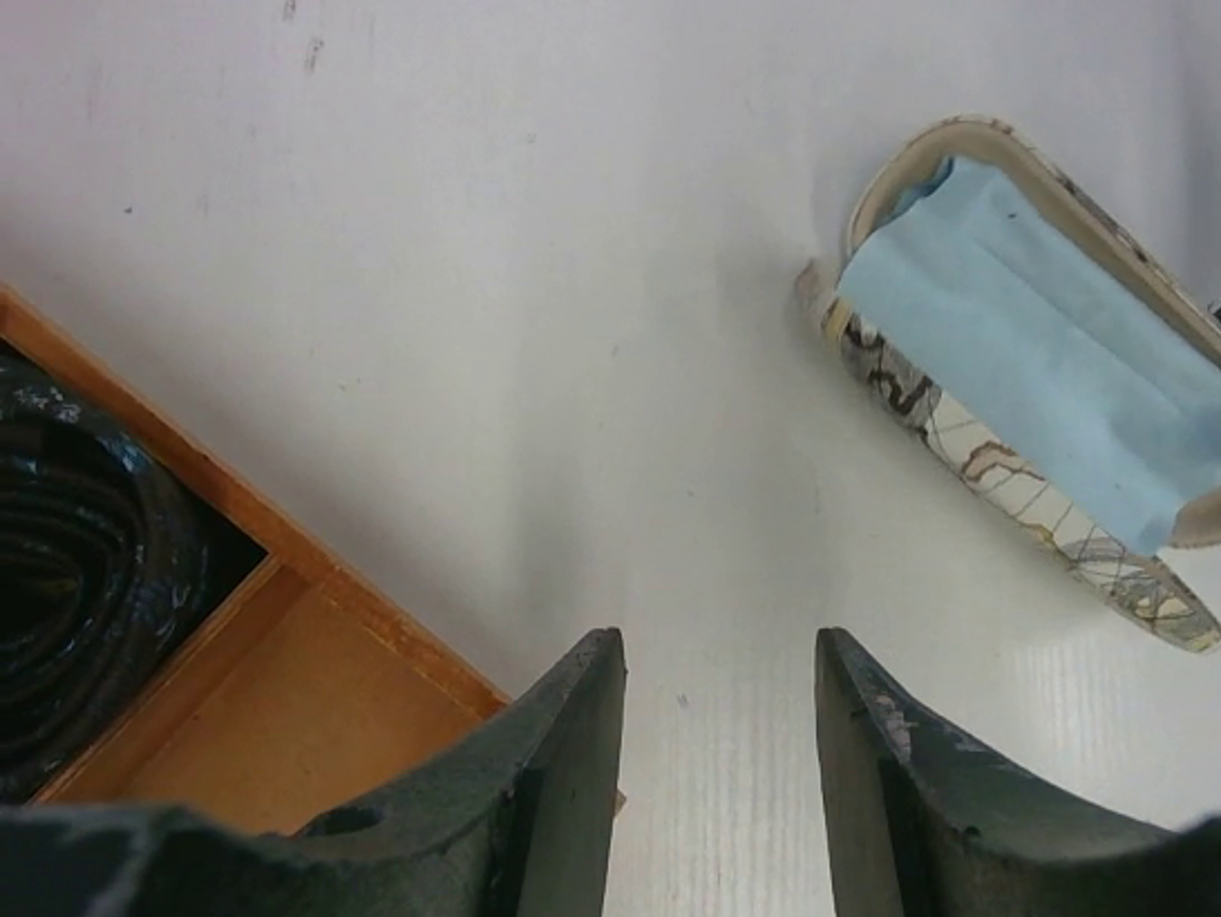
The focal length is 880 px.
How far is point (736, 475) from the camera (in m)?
0.255
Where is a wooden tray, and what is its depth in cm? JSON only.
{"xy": [305, 694], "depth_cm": 21.5}
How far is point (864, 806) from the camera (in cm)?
9.3
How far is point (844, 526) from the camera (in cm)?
26.2
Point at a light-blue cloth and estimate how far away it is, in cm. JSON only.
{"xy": [980, 291], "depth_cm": 21.0}
